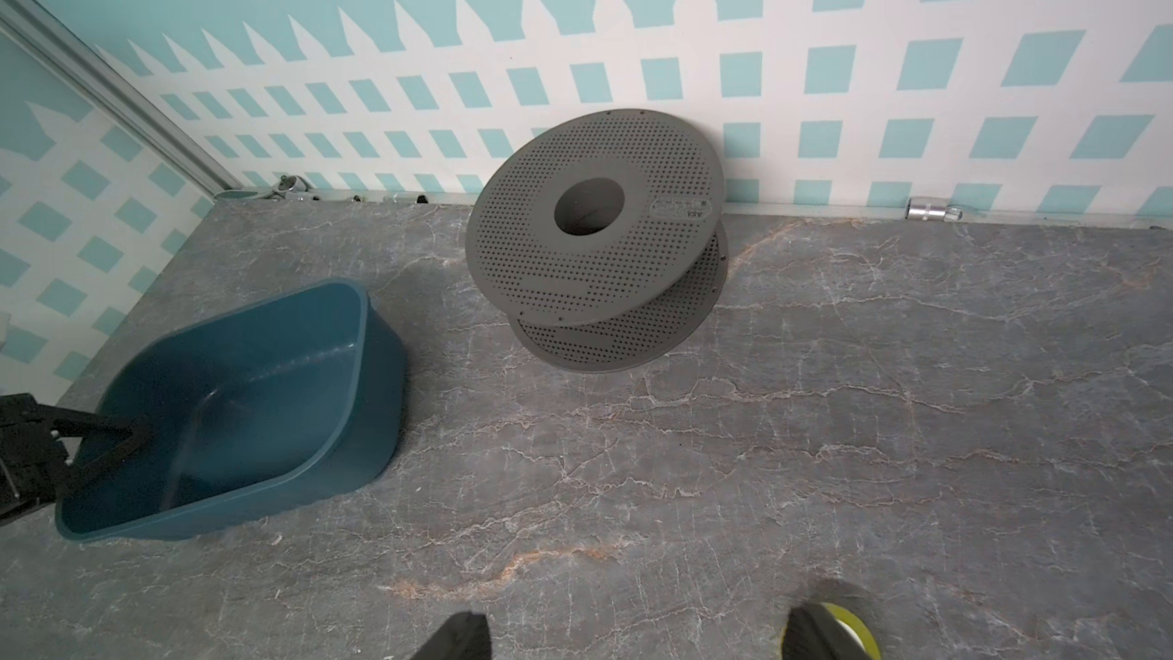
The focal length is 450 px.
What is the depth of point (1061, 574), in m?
0.236
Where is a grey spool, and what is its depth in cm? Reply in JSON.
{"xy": [612, 344], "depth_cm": 35.7}
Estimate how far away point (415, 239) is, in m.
0.473
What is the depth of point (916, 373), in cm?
29.7
